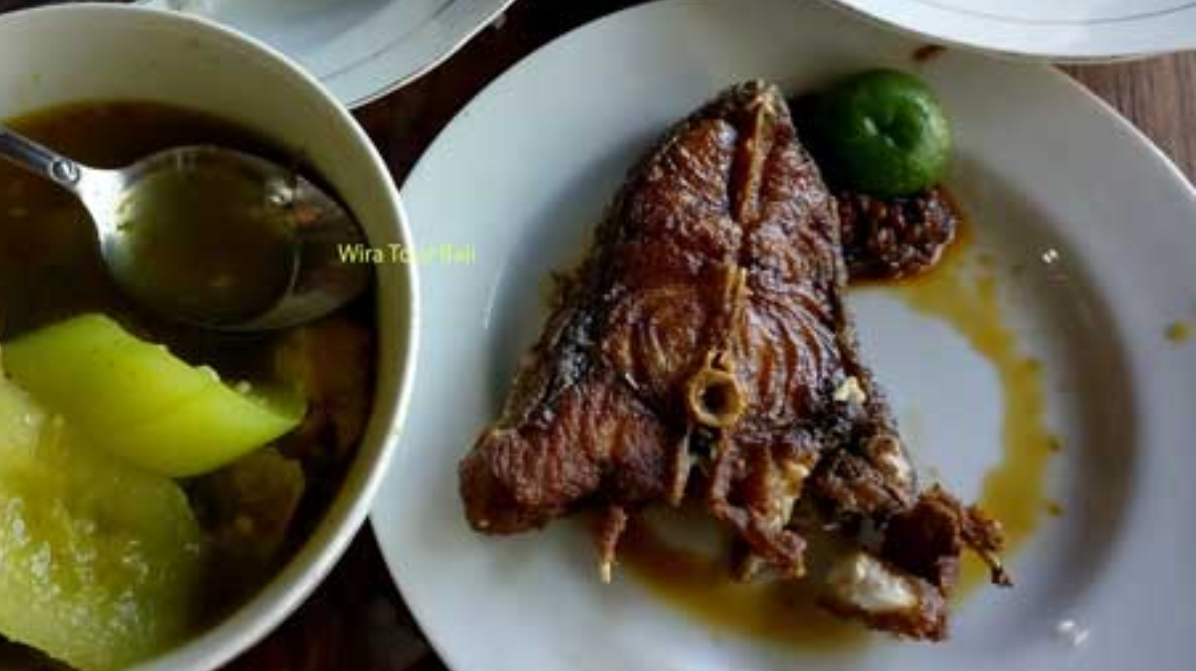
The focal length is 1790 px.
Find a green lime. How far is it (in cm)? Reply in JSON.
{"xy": [881, 133], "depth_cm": 46.5}
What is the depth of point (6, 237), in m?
0.41
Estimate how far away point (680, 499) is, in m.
0.43
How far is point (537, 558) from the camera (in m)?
0.43
